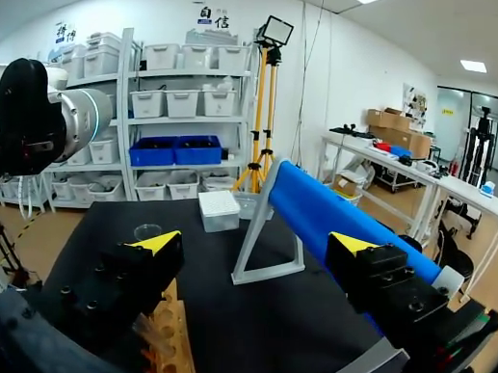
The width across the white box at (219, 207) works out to 10.6cm.
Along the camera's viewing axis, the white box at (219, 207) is 55.1cm out.
